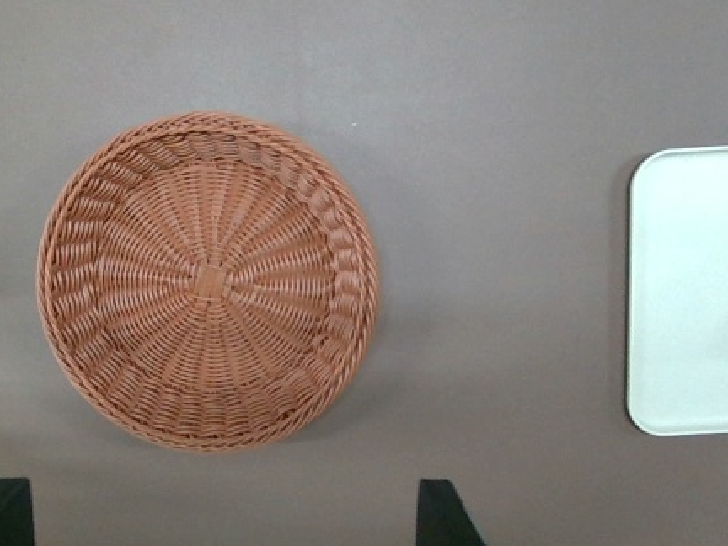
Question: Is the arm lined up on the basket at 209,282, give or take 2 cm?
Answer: No

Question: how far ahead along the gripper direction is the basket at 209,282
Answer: 440 mm

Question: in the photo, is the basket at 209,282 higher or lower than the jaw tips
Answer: Higher

